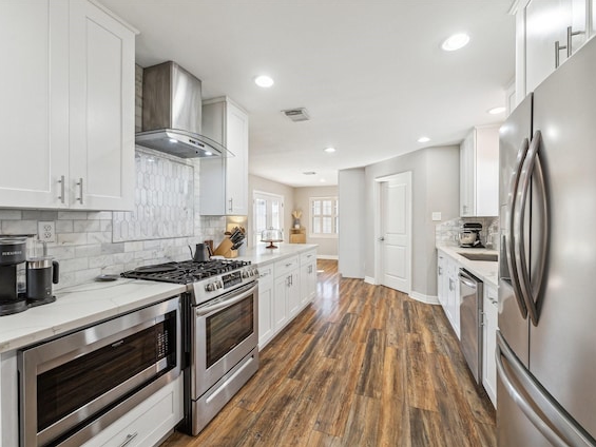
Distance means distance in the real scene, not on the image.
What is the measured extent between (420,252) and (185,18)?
4.29m

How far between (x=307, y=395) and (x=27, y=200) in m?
2.04

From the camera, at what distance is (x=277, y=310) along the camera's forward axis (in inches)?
117

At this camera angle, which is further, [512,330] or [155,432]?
[155,432]

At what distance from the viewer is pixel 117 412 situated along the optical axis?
4.22 ft

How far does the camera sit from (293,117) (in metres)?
3.12

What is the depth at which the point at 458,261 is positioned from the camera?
2749mm

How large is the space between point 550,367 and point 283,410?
158 centimetres

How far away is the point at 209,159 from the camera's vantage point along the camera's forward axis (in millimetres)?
2801

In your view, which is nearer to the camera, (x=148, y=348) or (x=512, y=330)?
(x=512, y=330)

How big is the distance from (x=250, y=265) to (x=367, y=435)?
1.39m

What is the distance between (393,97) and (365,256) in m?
4.03

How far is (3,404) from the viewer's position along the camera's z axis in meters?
0.93

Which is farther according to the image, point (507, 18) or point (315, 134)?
point (315, 134)

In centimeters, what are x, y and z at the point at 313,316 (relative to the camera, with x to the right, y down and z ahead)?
(21, 126, 380)

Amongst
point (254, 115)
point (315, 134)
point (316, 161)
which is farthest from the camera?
point (316, 161)

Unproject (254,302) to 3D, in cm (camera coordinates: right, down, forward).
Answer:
(-36, 66, 235)

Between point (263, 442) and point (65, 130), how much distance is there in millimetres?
1984

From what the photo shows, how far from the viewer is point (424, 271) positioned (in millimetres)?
4479

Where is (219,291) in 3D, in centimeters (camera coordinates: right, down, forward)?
(-51, 45, 185)

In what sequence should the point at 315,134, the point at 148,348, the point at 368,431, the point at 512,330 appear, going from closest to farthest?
the point at 512,330, the point at 148,348, the point at 368,431, the point at 315,134

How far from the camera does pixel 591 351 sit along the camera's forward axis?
71cm

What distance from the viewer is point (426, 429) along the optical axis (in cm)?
174
